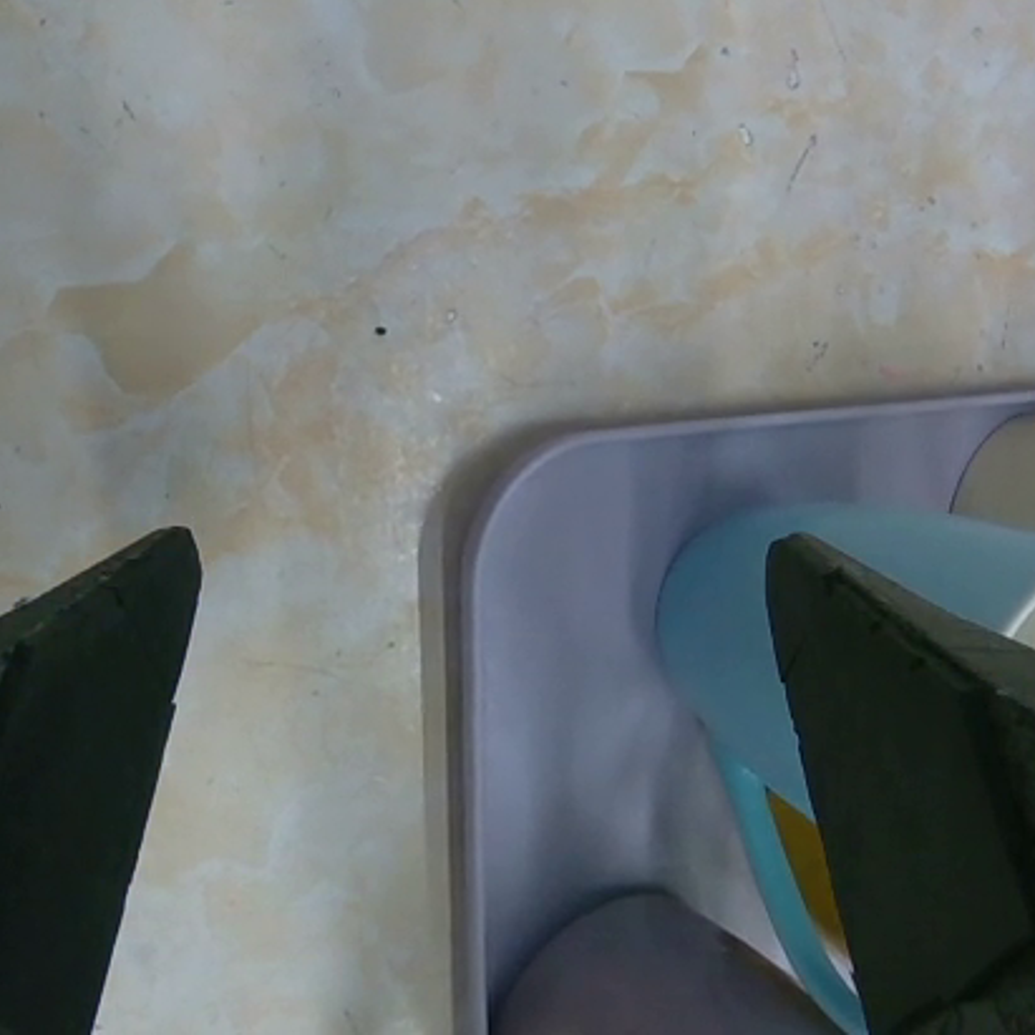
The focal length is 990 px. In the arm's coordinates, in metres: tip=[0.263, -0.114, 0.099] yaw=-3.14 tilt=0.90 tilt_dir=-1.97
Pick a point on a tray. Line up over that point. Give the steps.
Tray: at (590, 794)
Going straight down, the gripper lands at: (321, 494)
Gap right in the image ≈ 0.076 m
Gap up in the image ≈ -0.088 m
Image right, in the arm's axes = (cos(yaw), sin(yaw)) = (cos(-3.14), sin(-3.14)) = (-1.000, -0.002)
Image up, in the arm's axes = (-sin(yaw), cos(yaw)) = (0.002, -1.000)
Move = gap right × image right + gap up × image up = 0.076 × (-1.000, -0.002) + (-0.088) × (0.002, -1.000) = (-0.076, 0.088) m
Goal = tip + move = (0.263, -0.114) + (-0.076, 0.088) = (0.187, -0.026) m
Length of the move = √((-0.076)² + 0.088²) = 0.116 m
Already lined up (within 0.02 m)? 0.116 ≥ 0.02, so no
